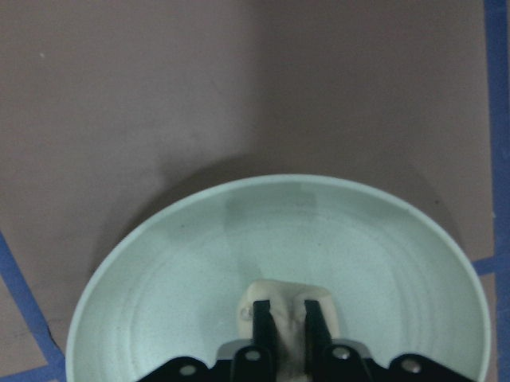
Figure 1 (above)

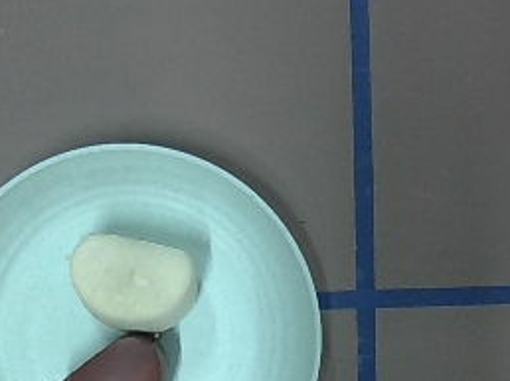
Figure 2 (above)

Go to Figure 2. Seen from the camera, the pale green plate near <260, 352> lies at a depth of 48.4 centimeters.
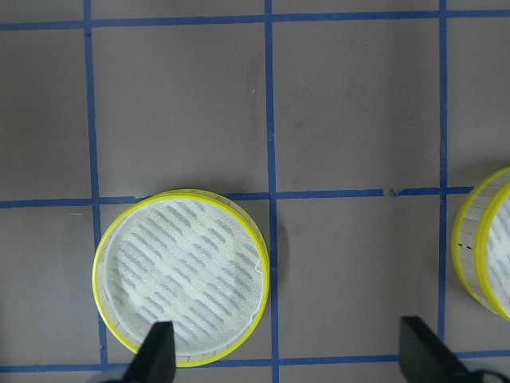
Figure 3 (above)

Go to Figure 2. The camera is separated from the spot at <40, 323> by 48.8 centimeters.
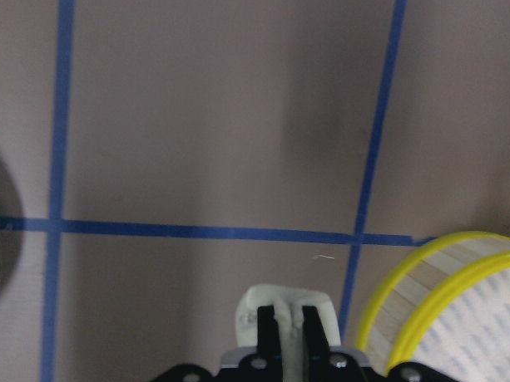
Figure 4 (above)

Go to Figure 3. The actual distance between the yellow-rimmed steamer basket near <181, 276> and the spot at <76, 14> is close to 37.9 centimeters.
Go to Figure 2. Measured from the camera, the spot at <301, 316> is 47.2 centimeters away.
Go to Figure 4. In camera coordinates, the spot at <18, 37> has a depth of 25.4 centimeters.
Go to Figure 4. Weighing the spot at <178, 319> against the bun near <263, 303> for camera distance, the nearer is the bun near <263, 303>.
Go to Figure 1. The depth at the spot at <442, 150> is 17.3 centimeters.
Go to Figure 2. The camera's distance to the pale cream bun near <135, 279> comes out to 44.7 centimeters.
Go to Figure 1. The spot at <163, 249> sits 17.0 centimeters from the camera.
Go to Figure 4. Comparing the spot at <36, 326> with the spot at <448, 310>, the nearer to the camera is the spot at <36, 326>.
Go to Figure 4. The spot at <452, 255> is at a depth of 32.9 centimeters.
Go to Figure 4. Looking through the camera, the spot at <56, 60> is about 26.1 centimeters away.
